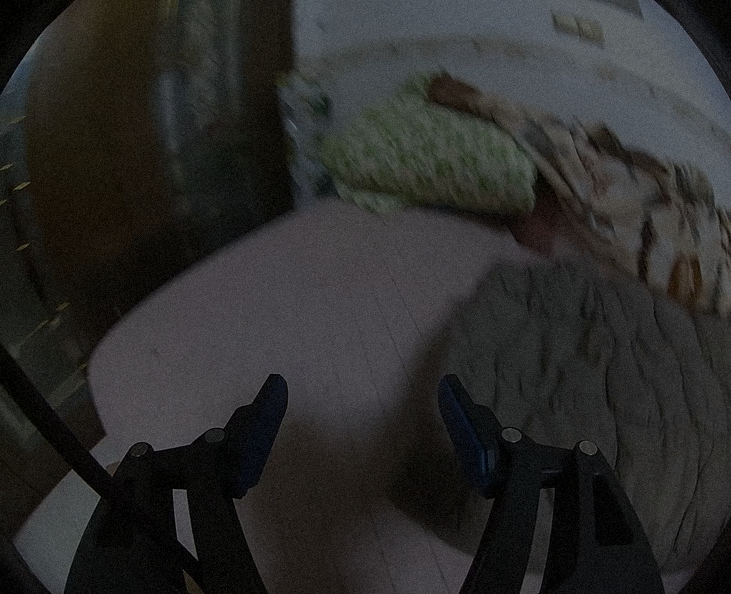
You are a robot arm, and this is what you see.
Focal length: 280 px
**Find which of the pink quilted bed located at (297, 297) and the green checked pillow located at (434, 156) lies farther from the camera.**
the green checked pillow

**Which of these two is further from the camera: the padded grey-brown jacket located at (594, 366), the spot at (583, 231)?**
the spot at (583, 231)

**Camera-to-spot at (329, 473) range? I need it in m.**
0.191 m

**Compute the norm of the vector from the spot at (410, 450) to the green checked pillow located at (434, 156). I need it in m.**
0.544 m

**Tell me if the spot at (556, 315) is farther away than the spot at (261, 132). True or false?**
false

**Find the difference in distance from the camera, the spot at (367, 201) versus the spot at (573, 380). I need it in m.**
0.513 m

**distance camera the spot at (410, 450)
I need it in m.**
0.206 m

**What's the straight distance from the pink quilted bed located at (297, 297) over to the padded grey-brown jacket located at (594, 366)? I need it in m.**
0.359 m

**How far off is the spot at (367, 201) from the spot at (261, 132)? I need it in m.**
0.557 m

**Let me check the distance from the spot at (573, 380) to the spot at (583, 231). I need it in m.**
0.484 m

